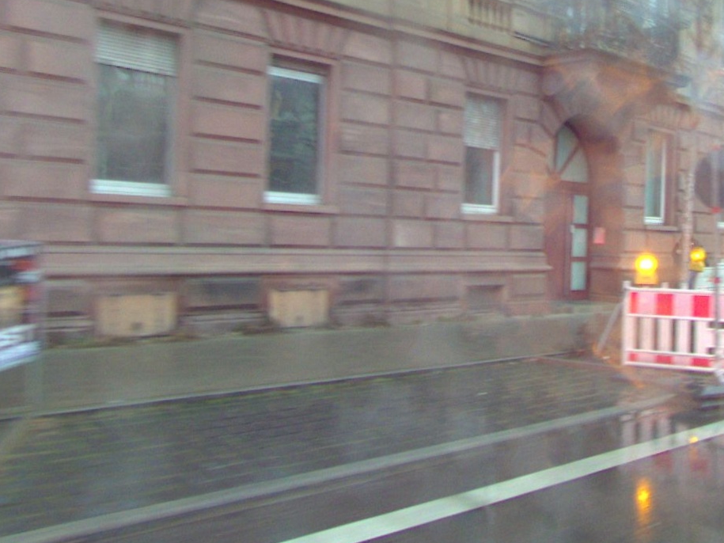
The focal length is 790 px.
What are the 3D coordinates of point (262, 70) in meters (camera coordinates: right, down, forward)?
(-1.29, -2.51, 10.16)

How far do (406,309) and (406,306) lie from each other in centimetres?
4

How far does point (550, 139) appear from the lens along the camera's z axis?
1374 cm

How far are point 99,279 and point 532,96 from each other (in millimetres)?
7991

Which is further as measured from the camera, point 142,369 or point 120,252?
point 120,252

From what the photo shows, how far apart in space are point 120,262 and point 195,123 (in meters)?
1.87

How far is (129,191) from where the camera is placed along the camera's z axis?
9.38 m

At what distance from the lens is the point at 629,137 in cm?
1531

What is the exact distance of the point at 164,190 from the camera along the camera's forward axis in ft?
31.7

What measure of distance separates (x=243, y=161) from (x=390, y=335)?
2891 millimetres

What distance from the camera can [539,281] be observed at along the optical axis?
13.7 meters

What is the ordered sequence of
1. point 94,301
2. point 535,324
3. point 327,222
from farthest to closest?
1. point 535,324
2. point 327,222
3. point 94,301

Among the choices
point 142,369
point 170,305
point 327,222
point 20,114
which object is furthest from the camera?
point 327,222

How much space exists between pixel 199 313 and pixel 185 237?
907mm

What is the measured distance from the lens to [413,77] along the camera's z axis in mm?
11664

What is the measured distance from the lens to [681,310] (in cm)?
901

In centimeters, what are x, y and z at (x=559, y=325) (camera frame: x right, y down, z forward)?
(305, 80, 1208)

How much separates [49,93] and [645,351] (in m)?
7.28

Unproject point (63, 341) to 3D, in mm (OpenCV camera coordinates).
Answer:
(-3224, 725, 8627)

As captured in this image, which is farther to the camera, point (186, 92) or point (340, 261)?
point (340, 261)

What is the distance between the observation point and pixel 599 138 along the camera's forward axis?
15.5 metres

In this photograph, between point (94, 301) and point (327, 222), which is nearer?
point (94, 301)

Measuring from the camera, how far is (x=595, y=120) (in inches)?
593
